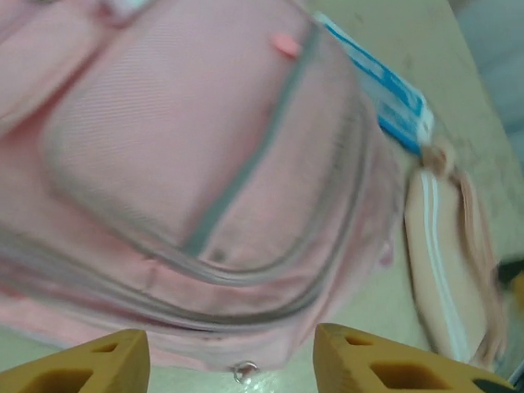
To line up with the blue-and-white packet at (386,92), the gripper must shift right.
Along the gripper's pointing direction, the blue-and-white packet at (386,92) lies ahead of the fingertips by 35.9 centimetres.
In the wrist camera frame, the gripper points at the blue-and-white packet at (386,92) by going up.
